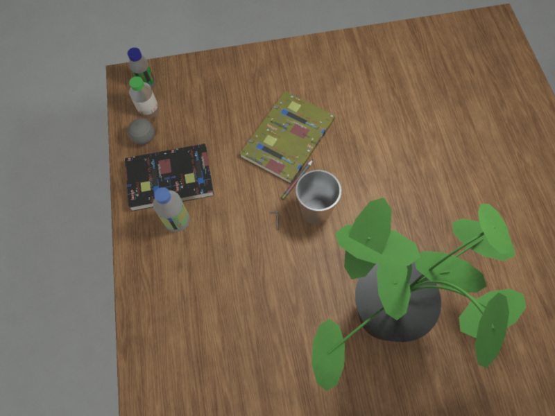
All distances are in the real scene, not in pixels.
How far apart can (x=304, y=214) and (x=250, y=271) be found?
16.5 cm

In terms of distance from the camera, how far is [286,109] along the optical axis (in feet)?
3.765

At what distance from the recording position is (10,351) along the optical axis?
1636 millimetres

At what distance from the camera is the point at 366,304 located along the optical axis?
842 millimetres

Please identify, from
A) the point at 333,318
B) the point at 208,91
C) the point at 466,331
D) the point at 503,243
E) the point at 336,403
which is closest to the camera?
the point at 466,331

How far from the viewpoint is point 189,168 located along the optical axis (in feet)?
3.569

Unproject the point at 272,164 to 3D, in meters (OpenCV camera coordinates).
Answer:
(-0.012, -0.097, 1.089)

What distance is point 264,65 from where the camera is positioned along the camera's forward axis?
1.223m

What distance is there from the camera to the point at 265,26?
217.8cm

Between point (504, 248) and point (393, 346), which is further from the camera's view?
point (393, 346)

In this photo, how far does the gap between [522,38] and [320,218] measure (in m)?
0.740

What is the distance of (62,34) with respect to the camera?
2.192 m

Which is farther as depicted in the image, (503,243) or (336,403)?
(336,403)

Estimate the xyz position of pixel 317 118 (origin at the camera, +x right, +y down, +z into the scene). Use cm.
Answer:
(9.3, -21.0, 113.5)

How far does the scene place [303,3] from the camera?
2.224 m

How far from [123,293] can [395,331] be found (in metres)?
0.546

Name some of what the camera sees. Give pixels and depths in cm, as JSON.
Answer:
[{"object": "bottle", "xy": [171, 209], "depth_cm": 96.0}, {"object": "cup", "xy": [318, 195], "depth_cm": 105.8}, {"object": "book", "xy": [168, 173], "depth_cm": 108.4}]

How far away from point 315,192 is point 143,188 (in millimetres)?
379
